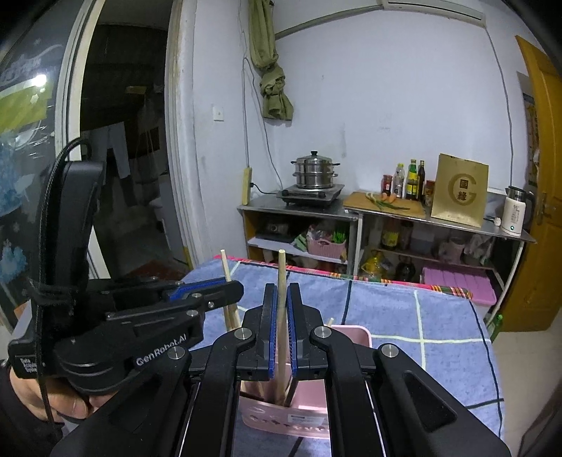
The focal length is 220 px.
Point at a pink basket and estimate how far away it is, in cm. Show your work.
Location: (322, 248)
Edges: (307, 245), (343, 250)
Span in pixels = sqrt((343 - 307)**2 + (250 - 245)**2) = 36 px
Real span ~ 21.3 cm
Depth = focal length * real span / span in pixels = 220 * 21.3 / 36 = 130.2 cm
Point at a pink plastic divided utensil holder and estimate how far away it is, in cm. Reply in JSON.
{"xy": [305, 419], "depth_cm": 16.9}
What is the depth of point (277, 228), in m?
1.430
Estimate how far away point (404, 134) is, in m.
1.120
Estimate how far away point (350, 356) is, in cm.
6.3
